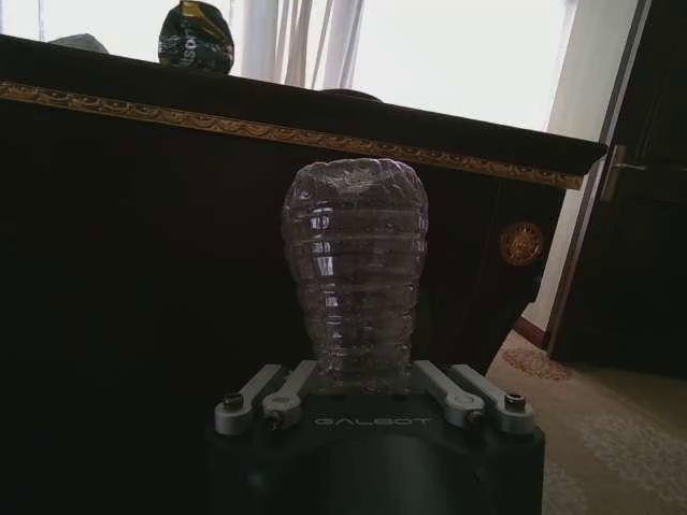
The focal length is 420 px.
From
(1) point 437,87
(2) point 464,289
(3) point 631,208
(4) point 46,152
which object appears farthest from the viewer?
(1) point 437,87

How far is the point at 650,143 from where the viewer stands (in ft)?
5.30

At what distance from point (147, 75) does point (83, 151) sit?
8.8 centimetres

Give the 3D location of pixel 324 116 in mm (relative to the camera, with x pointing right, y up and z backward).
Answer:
(-18, 132, -393)

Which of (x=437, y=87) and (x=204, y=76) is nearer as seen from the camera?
(x=204, y=76)

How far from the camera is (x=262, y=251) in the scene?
375 millimetres

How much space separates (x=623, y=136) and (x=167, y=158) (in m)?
1.82

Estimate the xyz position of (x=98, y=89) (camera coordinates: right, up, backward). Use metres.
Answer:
(-0.213, 0.146, -0.359)

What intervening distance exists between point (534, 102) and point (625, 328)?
1.18 meters

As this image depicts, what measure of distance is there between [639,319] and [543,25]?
1.47 metres

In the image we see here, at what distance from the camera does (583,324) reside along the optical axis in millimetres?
1806

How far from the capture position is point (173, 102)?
0.37m

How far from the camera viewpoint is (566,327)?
5.933 feet

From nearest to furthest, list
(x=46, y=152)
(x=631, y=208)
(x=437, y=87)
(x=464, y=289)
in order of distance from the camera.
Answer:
(x=46, y=152) → (x=464, y=289) → (x=631, y=208) → (x=437, y=87)

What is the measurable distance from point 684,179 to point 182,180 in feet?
6.45

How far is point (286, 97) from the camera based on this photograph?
1.266 feet

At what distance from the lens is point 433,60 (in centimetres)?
198.3

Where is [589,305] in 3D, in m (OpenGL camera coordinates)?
(1.045, -0.205, -1.782)

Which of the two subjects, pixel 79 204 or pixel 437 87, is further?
pixel 437 87

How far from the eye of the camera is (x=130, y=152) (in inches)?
12.91

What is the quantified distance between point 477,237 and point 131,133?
354 mm

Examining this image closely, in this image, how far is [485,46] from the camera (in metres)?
2.03

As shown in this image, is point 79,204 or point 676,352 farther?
point 676,352
